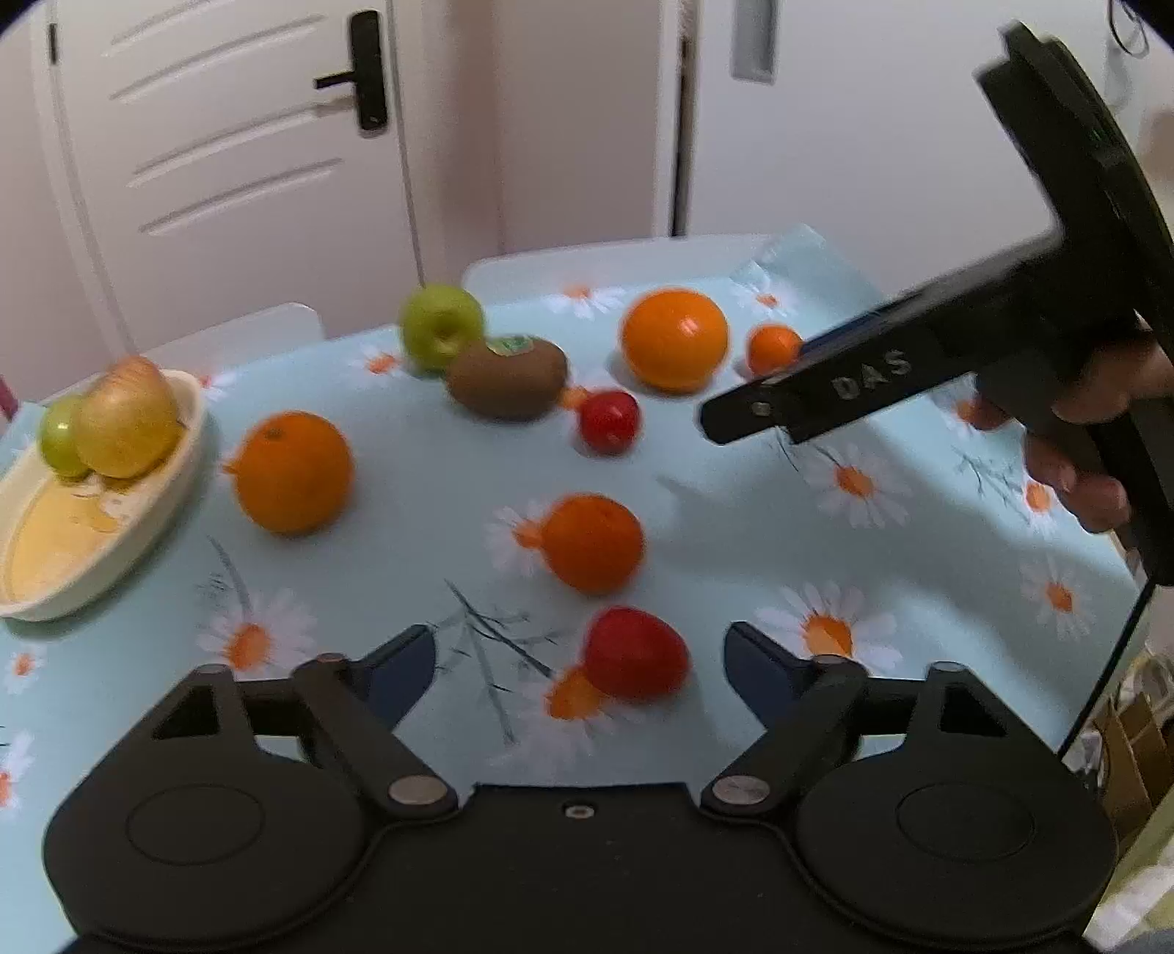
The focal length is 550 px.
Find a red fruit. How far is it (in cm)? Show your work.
Pixel: (633, 657)
Edge pixels: (586, 640), (687, 674)
Span in pixels = sqrt((687 - 586)^2 + (674 - 640)^2) = 107 px
True span ≈ 3.5 cm
Depth = focal length * true span / span in pixels = 550 * 3.5 / 107 = 18.0 cm
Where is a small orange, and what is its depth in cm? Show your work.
Pixel: (593, 541)
Edge pixels: (547, 517), (635, 568)
Span in pixels = sqrt((635 - 547)^2 + (568 - 517)^2) = 102 px
True span ≈ 3.7 cm
Depth = focal length * true span / span in pixels = 550 * 3.7 / 102 = 20.0 cm
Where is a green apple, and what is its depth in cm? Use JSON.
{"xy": [442, 319], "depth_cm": 28.8}
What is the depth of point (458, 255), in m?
1.145
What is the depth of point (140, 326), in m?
0.931
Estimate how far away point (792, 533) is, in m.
0.229
